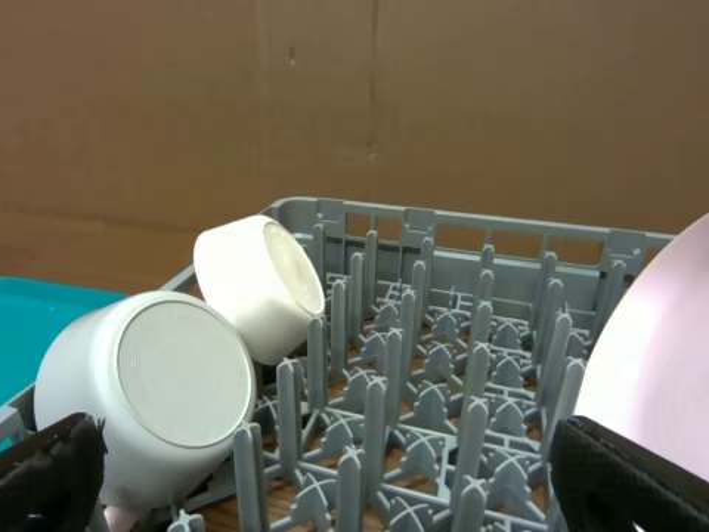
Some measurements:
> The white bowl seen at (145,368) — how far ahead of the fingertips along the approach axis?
The along-axis distance from the fingertips to the white bowl seen at (145,368) works out to 12.3 cm.
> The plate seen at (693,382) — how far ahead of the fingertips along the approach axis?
The along-axis distance from the fingertips to the plate seen at (693,382) works out to 12.8 cm.
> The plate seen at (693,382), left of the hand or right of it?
To reach the plate seen at (693,382), the hand has to go right.
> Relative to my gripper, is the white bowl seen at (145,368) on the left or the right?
From the hand's current position, the white bowl seen at (145,368) is to the left.
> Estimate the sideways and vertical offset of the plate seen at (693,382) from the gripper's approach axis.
In the gripper's own frame, pointing the fingers straight at the plate seen at (693,382) calls for a shift of 19.0 cm to the right and 8.7 cm down.
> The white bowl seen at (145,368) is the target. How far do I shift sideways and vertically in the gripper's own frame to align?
The in-plane displacement from the gripper axis to the white bowl seen at (145,368) amounts to 9.1 cm to the left and 7.5 cm down.
